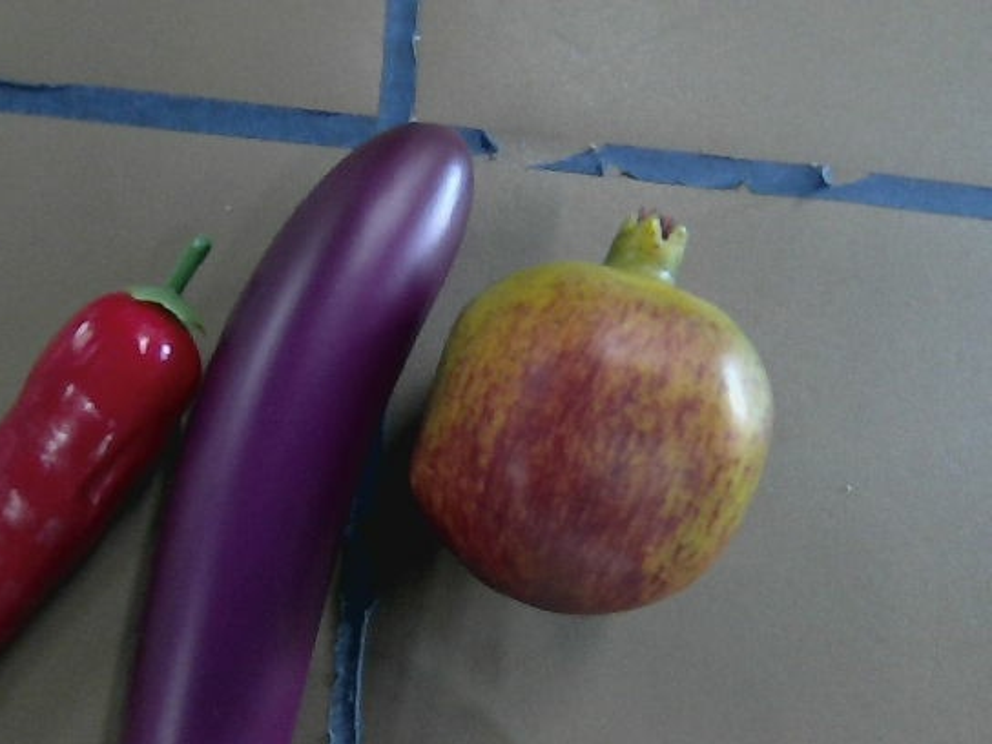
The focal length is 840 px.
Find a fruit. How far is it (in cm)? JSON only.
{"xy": [593, 447], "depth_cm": 15.4}
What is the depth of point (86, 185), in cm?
22.2
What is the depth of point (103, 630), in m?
0.213
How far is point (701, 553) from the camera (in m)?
0.162
